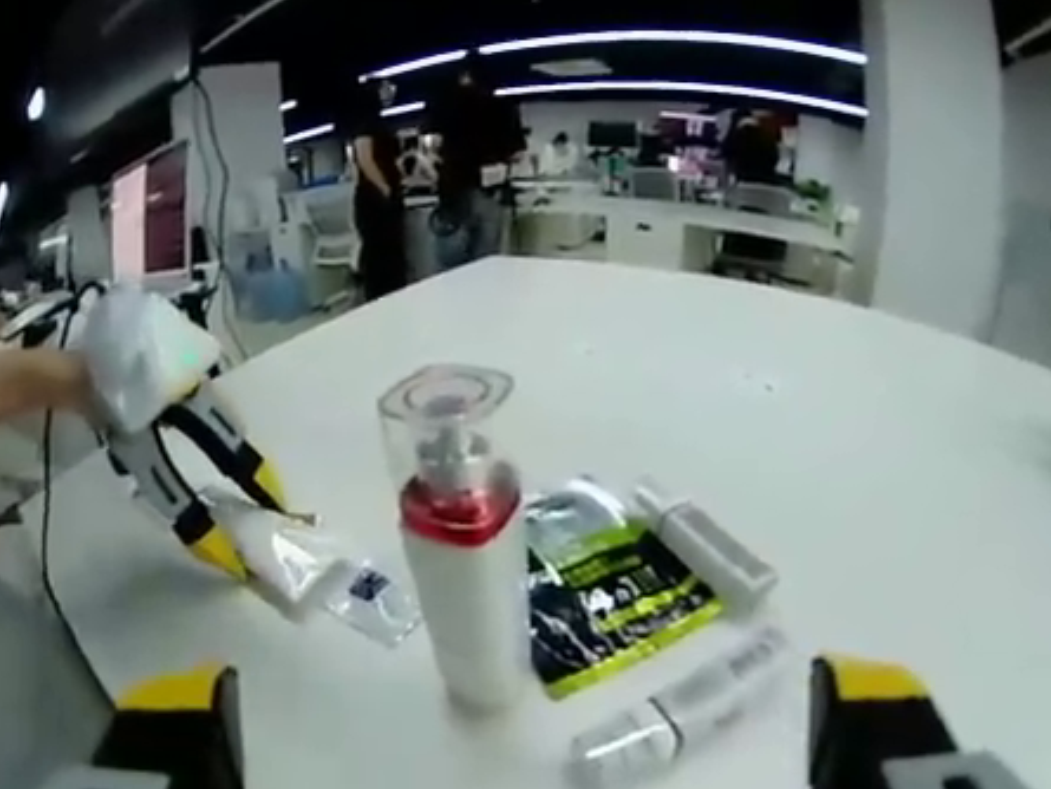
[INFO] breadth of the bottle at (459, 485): 0.042 m
